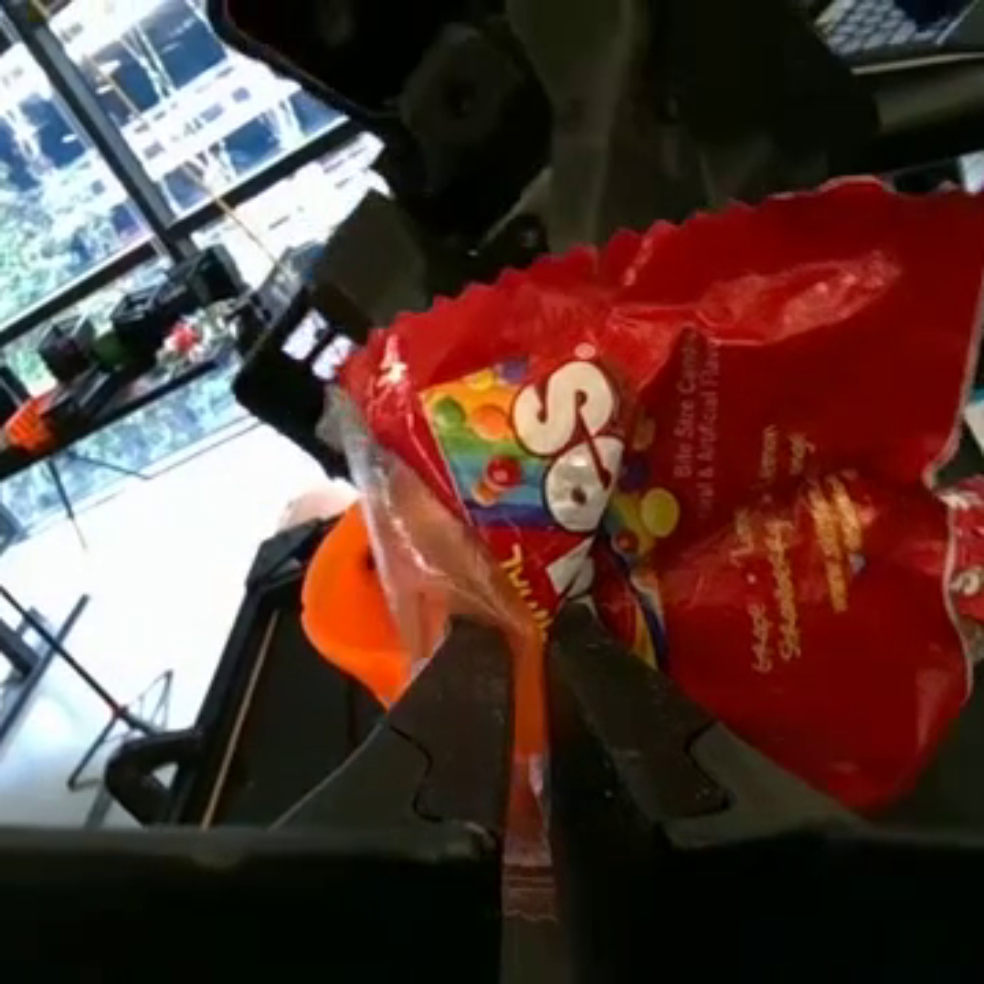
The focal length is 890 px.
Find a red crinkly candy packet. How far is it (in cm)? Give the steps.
Pixel: (672, 407)
Edge pixels: (390, 453), (936, 496)
Size in the image = √((936 - 390)² + (496 - 453)²) = 548 px
True size ≈ 6.4 cm
Depth = focal length × true size / size in the image = 890 × 6.4 / 548 = 10.4 cm
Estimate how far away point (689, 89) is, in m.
0.139
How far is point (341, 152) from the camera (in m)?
3.315
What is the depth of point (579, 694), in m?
0.079
